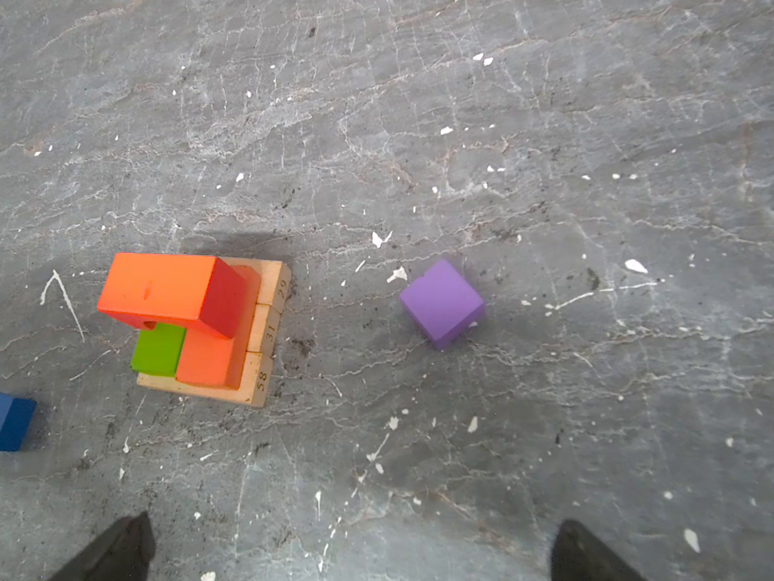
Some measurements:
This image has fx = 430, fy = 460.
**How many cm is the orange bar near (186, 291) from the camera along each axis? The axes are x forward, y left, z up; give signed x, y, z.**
(19.4, 7.4, 0.1)

